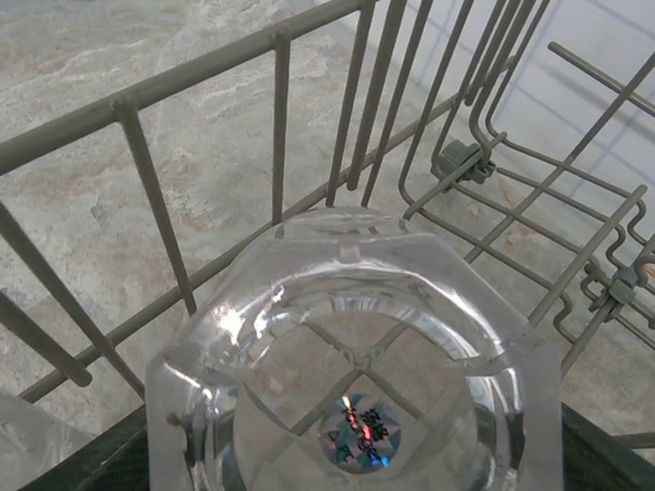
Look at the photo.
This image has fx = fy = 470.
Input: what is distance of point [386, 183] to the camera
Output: 30.3 cm.
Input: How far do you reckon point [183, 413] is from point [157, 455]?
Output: 0.7 cm.
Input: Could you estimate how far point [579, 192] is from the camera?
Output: 32.7 cm.
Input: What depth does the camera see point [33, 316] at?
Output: 22.8 cm.
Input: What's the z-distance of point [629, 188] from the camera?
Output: 30.0 cm.
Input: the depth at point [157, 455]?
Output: 7.3 cm.
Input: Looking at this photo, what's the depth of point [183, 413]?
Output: 7.5 cm.
